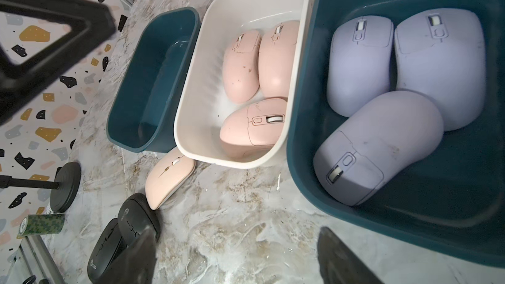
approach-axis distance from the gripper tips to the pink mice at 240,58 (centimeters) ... 23.4
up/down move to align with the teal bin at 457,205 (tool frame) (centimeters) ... down by 4.1
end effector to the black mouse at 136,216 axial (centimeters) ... 16.7
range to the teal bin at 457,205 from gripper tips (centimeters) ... 18.9
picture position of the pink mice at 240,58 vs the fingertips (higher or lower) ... higher
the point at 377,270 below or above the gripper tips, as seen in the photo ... below
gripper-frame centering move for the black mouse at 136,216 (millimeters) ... left by 163, then down by 183
